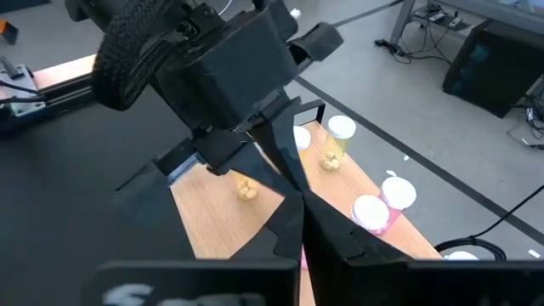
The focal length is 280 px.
The point at (511,103) or the point at (439,82), farther from camera? point at (439,82)
How long would a straight line from the point at (389,236) to the point at (439,82) be in m? 2.358
From the camera's viewpoint, is the point at (272,223) closer in than the point at (389,236)? yes
Which is farther out, the point at (61,152) or the point at (275,271)? point at (61,152)
